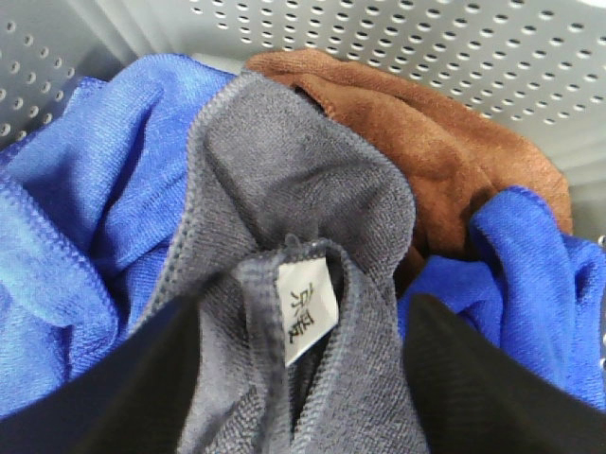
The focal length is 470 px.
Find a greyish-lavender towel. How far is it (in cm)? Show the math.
Pixel: (287, 186)
Edges: (162, 272), (400, 259)
Size in pixels = sqrt((400 - 162)**2 + (272 - 259)**2) = 238 px
Physical size ~ 7.9 cm
Distance = focal length * physical size / size in pixels = 470 * 7.9 / 238 = 15.6 cm
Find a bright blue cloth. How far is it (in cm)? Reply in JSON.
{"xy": [531, 297], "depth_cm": 16.9}
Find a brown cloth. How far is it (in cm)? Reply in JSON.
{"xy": [457, 158], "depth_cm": 21.8}
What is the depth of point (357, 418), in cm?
14.3
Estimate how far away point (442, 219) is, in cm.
22.1
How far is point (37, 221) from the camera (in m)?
0.14
